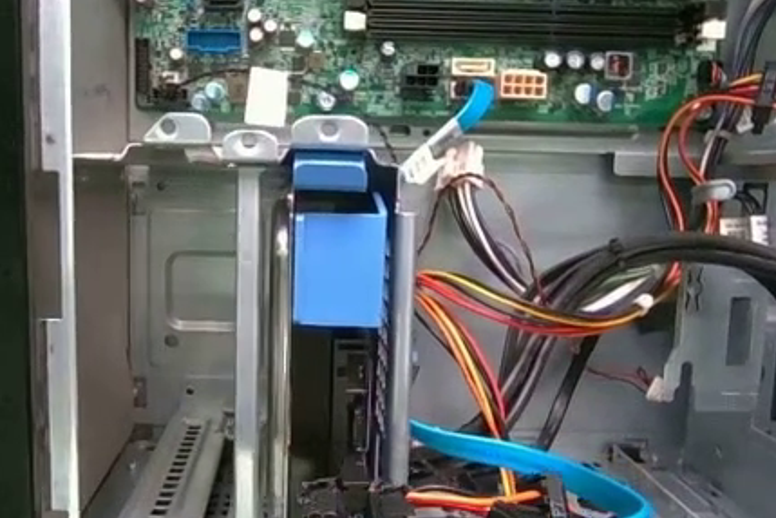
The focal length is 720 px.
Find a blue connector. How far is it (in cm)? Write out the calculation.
Position in the image: (207, 40)
Edges: (187, 41), (241, 41)
Size in pixels = 241 - 187 = 54 px
True size ≈ 2.2 cm
Depth = focal length × true size / size in pixels = 720 × 2.2 / 54 = 29.3 cm
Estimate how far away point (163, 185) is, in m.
0.315
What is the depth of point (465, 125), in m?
0.255
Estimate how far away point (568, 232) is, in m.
0.315
